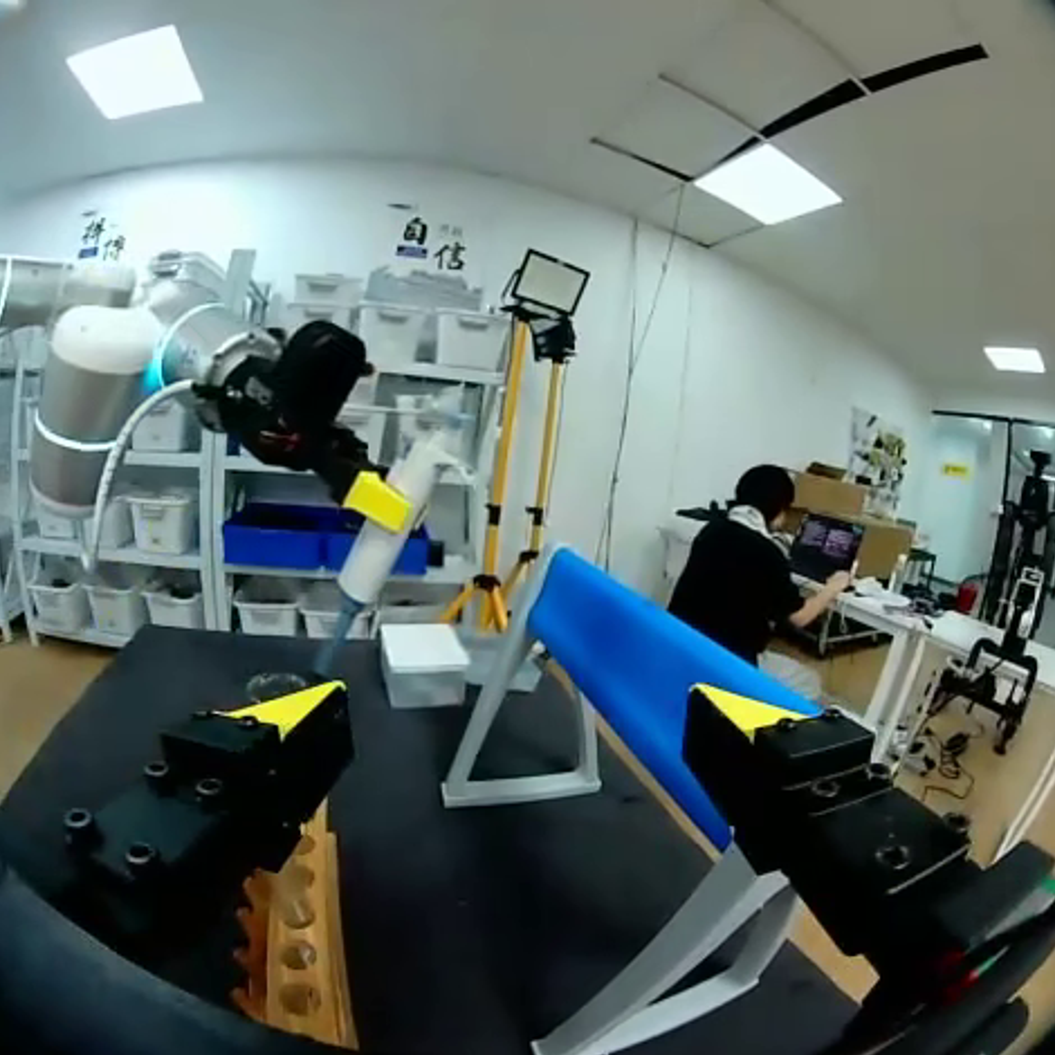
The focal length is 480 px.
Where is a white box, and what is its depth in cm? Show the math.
Pixel: (425, 661)
Endpoints: (382, 666), (468, 666)
Size in pixels = 468 − 382 = 86 px
Real size ≈ 10.9 cm
Distance = focal length × real size / size in pixels = 480 × 10.9 / 86 = 60.8 cm
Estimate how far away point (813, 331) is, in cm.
304.0
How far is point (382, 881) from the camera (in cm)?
29.2
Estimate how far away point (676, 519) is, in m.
2.38
